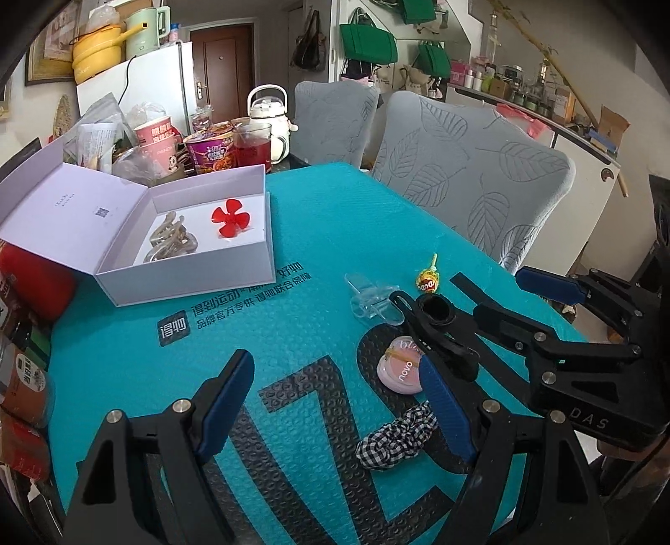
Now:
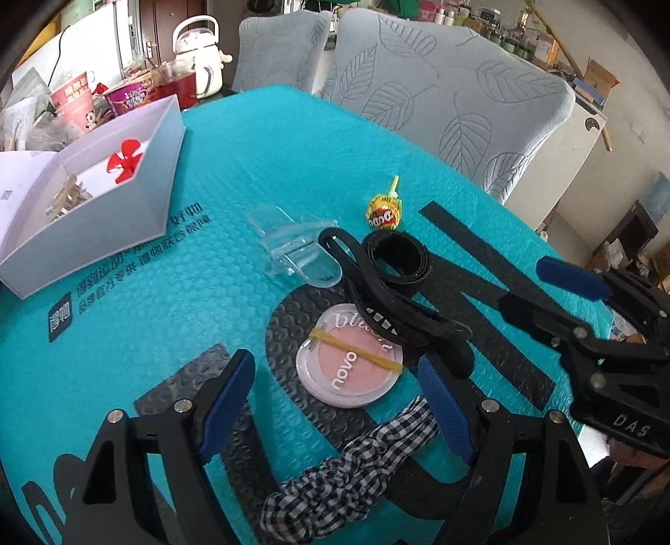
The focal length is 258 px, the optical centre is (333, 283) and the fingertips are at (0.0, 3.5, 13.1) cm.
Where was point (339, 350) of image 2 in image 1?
[402, 361]
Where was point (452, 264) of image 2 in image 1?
[469, 315]
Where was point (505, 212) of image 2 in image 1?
[510, 279]
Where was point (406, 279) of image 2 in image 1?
[440, 322]
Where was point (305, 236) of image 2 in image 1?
[382, 295]
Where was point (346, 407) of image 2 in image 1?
[404, 393]
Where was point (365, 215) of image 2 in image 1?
[416, 283]
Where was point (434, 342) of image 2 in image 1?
[455, 358]
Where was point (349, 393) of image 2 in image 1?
[408, 384]
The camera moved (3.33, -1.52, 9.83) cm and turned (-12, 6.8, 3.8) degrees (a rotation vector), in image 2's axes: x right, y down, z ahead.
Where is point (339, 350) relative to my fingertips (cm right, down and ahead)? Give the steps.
In image 1: (402, 361)
Lens distortion: too large to triangulate
Depth: about 12.3 cm
Right of the camera = (x - centre x) * depth / focal length = (339 - 333) * 12.3 / 258 = 0.3 cm
Down from the camera = (y - centre y) * depth / focal length = (350 - 283) * 12.3 / 258 = 3.2 cm
From the fingertips = (right, down, depth) - fingertips = (0.3, 3.2, 12.3) - (0.0, 3.5, 13.1) = (0.3, -0.3, -0.8) cm
Is that point where the fingertips would close? yes
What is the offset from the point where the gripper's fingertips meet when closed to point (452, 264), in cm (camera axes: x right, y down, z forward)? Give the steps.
In image 1: (469, 315)
Lens distortion: too large to triangulate
Depth: about 17.2 cm
Right of the camera: about 8.6 cm
Down from the camera: about -1.4 cm
From the fingertips = (right, down, depth) - fingertips = (8.6, -1.4, 17.2) - (0.0, 3.5, 13.1) = (8.6, -4.9, 4.1) cm
Is that point where the fingertips would close? no
